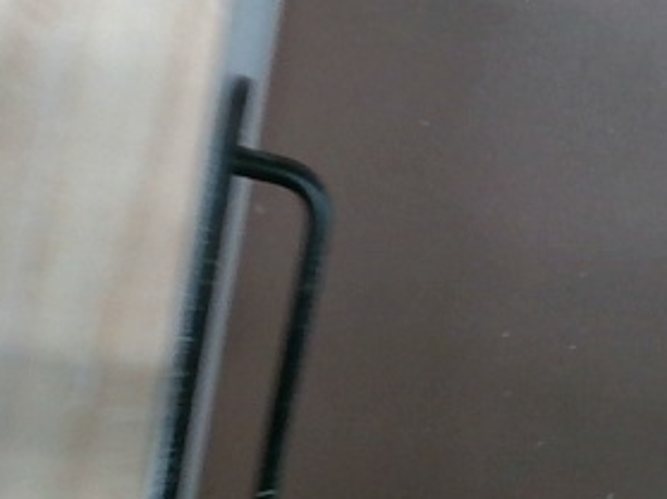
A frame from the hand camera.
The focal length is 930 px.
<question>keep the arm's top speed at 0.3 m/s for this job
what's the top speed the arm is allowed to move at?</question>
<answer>0.3 m/s</answer>
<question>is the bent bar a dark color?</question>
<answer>yes, the bent bar is dark.</answer>
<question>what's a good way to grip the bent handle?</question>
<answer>close around its long straight part</answer>
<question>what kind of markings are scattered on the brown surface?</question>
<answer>small pale specks</answer>
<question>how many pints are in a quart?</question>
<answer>two pints</answer>
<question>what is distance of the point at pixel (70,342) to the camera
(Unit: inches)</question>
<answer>8.6 inches</answer>
